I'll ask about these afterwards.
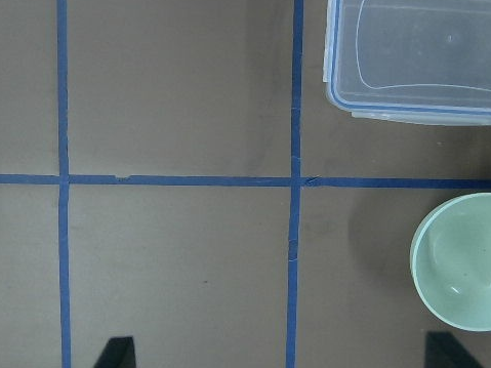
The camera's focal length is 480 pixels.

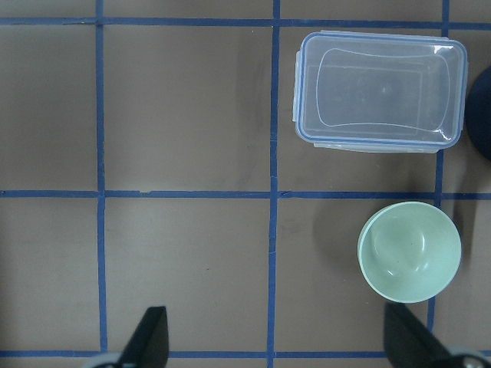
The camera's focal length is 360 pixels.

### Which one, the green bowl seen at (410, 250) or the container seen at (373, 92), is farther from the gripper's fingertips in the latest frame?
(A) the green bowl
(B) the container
A

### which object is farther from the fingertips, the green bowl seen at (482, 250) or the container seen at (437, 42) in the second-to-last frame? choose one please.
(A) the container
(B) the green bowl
B

